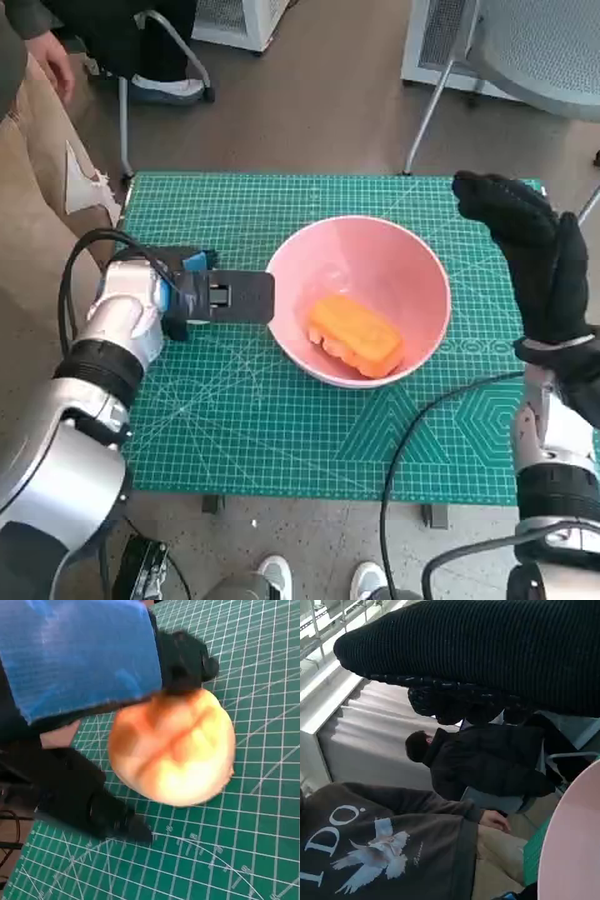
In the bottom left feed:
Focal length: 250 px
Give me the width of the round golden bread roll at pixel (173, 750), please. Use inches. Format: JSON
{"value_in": 2.8}
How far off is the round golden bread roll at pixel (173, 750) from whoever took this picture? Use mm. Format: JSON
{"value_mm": 125}
